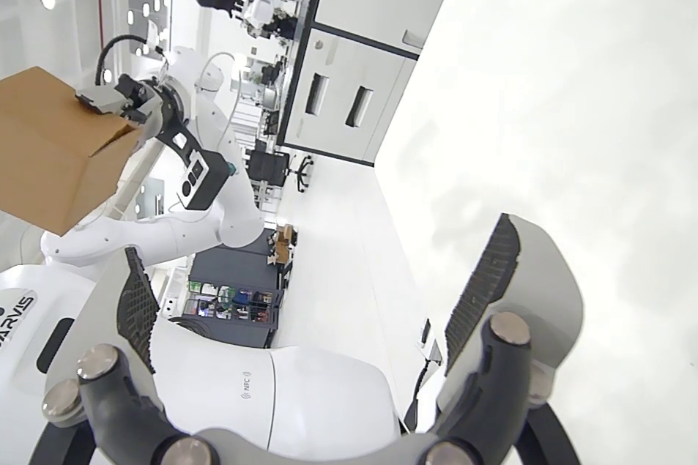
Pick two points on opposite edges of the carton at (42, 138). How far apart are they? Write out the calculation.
True size ≈ 11.1 cm
Edge pixels: (7, 212), (68, 85)
Size in pixels = √((68 - 7)² + (212 - 85)²) = 141 px
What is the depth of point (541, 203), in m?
0.350
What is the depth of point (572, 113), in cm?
32.9
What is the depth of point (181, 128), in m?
0.425
